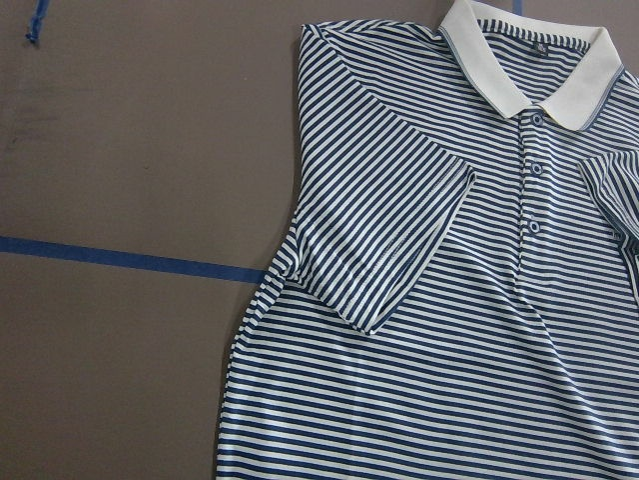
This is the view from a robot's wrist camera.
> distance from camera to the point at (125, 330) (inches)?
Approx. 12 inches
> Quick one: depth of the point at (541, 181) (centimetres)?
Approx. 39 centimetres
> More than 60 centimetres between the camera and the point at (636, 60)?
No
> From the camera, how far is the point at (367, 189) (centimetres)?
Approx. 35 centimetres
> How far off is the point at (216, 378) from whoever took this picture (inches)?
Approx. 12 inches
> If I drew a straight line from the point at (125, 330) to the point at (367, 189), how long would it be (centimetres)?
Approx. 20 centimetres
